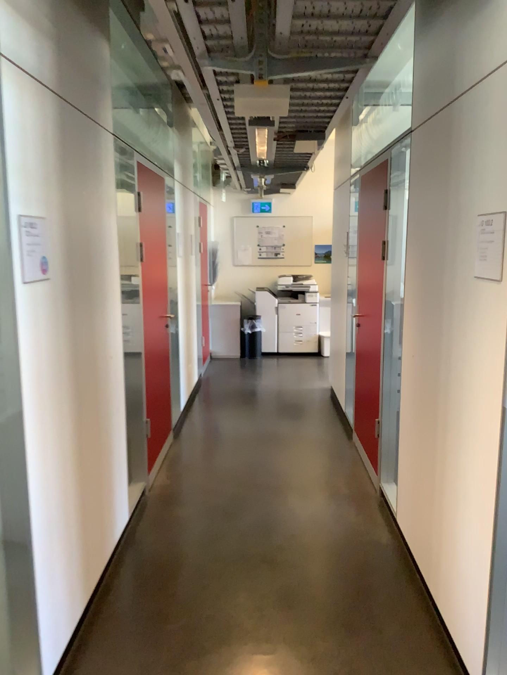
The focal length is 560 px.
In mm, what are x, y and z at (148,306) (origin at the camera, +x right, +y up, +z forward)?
(-648, 150, 3504)

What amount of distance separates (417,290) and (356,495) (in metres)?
1.54

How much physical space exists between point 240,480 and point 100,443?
147 centimetres

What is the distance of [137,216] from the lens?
342cm

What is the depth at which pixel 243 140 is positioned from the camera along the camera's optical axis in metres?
3.78

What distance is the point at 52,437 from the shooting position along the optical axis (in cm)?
203

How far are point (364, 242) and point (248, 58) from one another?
5.62ft

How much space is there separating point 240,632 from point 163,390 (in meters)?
1.71

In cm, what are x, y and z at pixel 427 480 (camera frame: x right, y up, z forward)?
(79, -67, 254)

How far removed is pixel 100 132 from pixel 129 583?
2120 mm

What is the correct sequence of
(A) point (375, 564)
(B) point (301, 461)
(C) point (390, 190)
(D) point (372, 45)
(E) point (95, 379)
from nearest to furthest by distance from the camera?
(D) point (372, 45)
(E) point (95, 379)
(A) point (375, 564)
(C) point (390, 190)
(B) point (301, 461)

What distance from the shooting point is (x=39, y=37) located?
1904 mm

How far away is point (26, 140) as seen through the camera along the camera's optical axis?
69.7 inches

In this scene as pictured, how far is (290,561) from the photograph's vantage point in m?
2.85

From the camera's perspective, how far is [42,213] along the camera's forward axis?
190 cm

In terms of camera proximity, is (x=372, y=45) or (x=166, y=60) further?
(x=166, y=60)

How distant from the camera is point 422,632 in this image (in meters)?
2.34

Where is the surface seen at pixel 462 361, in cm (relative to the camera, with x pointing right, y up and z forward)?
(78, -12, 210)

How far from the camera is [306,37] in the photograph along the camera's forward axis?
79.0 inches

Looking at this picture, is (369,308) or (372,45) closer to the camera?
(372,45)

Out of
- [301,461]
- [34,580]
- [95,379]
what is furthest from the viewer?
[301,461]

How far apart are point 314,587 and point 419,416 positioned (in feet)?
3.10

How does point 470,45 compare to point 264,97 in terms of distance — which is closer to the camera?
point 470,45
